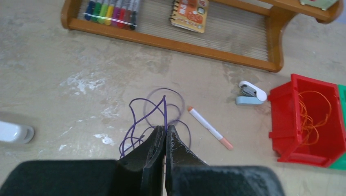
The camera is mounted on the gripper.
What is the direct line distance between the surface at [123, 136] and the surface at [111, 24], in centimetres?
22.5 centimetres.
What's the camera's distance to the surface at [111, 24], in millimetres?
354 millimetres.
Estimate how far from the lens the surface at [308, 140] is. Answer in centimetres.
41.6 centimetres.
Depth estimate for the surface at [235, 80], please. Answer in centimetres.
42.1 centimetres.
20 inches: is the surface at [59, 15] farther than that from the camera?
No.
